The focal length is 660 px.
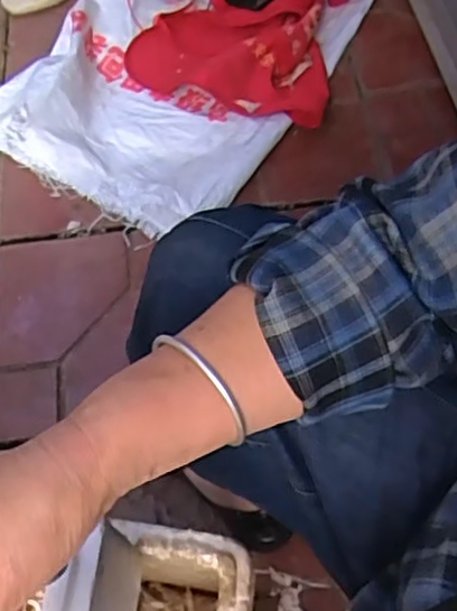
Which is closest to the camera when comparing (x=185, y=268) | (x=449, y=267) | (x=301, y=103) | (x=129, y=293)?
(x=449, y=267)

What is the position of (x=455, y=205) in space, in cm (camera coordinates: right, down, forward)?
(10.6, -4.7, 30.3)

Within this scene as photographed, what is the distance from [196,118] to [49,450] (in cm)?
86.2

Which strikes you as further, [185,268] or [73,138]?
[73,138]

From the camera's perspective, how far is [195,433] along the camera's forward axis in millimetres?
309

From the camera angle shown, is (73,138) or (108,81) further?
(108,81)

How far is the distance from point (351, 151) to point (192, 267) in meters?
0.720

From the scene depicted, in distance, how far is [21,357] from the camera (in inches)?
35.27

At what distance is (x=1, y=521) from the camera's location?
0.260 meters

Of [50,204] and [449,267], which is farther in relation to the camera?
[50,204]

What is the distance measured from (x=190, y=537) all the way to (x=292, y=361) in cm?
28.1

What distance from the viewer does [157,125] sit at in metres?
1.057

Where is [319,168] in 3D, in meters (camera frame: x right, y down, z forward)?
(0.145, -0.217, 1.029)

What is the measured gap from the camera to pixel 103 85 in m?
1.100

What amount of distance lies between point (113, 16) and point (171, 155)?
0.295 metres

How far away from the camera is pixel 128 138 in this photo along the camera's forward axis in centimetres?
104.4

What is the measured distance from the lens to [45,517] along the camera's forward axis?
26.6cm

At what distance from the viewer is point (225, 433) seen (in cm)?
32.1

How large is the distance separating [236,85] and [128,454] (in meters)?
0.879

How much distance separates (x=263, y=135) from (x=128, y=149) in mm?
217

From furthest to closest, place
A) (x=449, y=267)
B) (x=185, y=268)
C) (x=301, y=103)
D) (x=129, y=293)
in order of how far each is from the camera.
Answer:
(x=301, y=103), (x=129, y=293), (x=185, y=268), (x=449, y=267)

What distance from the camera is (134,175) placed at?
101.2cm

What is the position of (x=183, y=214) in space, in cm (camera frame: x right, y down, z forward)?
(-6.4, -12.9, 92.9)
